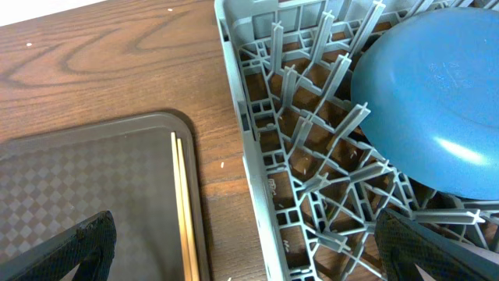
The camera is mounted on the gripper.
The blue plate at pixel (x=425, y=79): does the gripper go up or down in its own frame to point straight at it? Shift up.
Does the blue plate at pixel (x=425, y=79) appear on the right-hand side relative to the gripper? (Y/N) Y
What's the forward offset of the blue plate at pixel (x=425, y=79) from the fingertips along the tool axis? 5.9 in or so.
